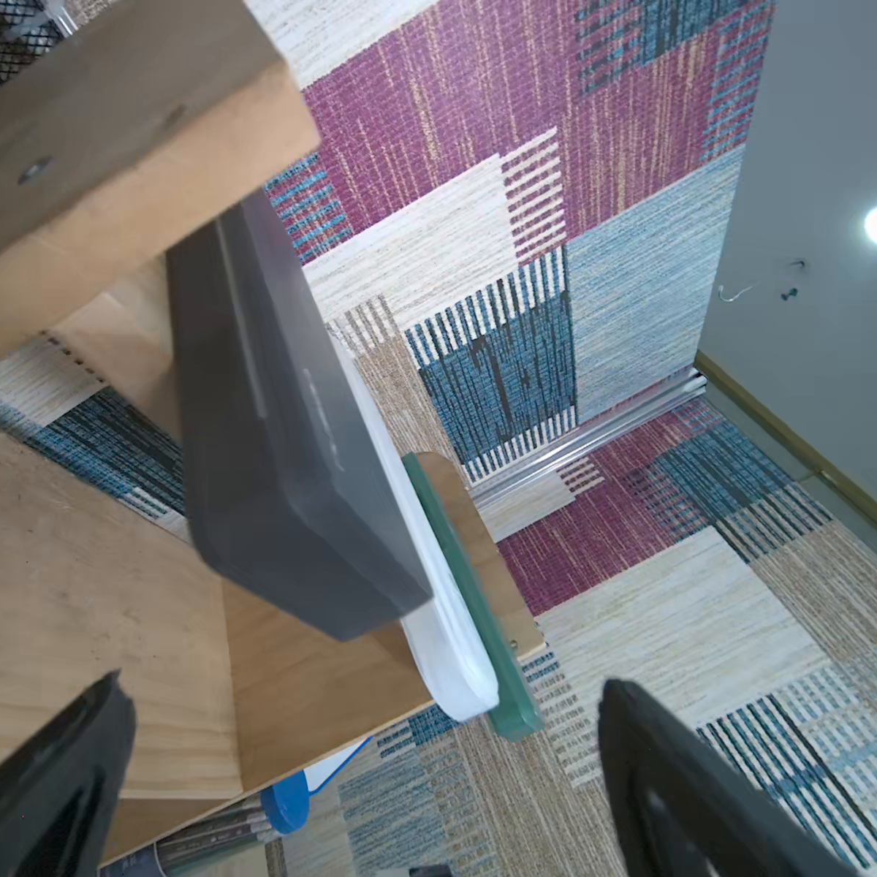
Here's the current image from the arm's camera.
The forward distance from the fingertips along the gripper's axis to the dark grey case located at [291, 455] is 1.1cm.
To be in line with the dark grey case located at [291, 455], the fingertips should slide 1.4cm left.
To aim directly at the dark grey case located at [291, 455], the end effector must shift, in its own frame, up.
